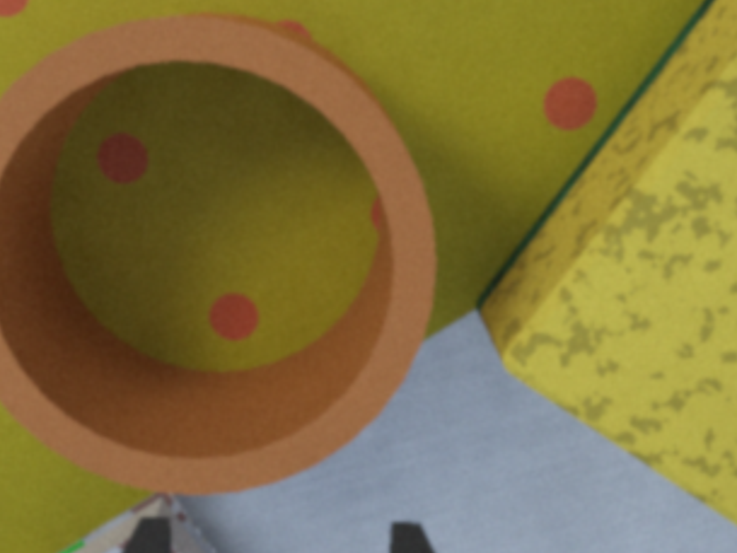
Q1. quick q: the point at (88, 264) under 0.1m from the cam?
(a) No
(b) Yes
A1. (a) No

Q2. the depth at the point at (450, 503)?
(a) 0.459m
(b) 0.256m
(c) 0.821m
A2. (b) 0.256m

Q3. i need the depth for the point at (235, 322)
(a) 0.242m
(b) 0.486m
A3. (a) 0.242m

